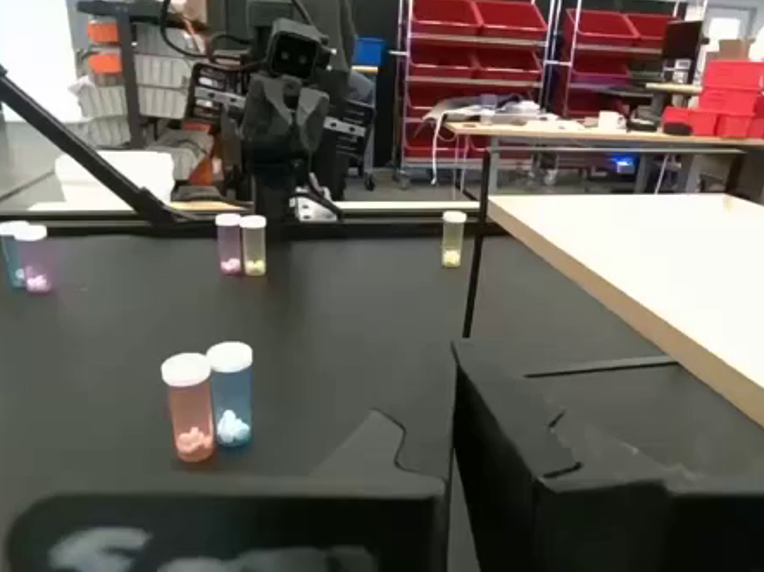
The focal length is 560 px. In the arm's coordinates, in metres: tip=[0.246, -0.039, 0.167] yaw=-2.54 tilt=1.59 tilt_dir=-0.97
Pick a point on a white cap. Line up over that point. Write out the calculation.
White cap: at (228, 355)
Where the gripper would land: below the image
Offset right in the image ≈ -0.106 m
Offset up in the image ≈ 0.199 m
Image right, in the arm's axes = (cos(yaw), sin(yaw)) = (cos(-2.54), sin(-2.54)) = (-0.824, -0.566)
Image up, in the arm's axes = (-sin(yaw), cos(yaw)) = (0.566, -0.824)
Move = offset right × image right + offset up × image up = -0.106 × (-0.824, -0.566) + 0.199 × (0.566, -0.824) = (0.200, -0.104) m
Goal = tip + move = (0.246, -0.039) + (0.200, -0.104) = (0.446, -0.143) m
Length of the move = √(0.200² + (-0.104)²) = 0.225 m
Lined up before moving (within 0.02 m)? 0.225 ≥ 0.02, so no
